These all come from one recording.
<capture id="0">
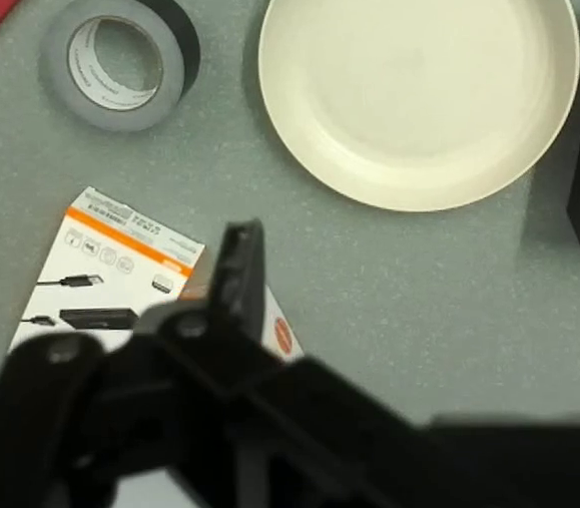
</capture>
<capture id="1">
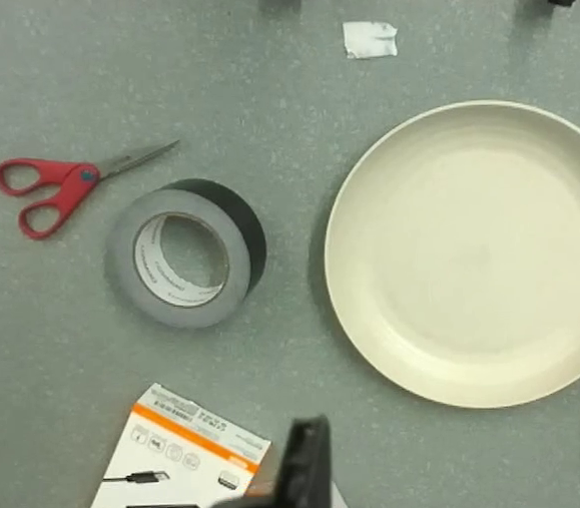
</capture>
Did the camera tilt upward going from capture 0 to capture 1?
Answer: yes
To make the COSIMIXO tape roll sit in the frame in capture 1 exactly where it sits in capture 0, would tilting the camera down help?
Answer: yes
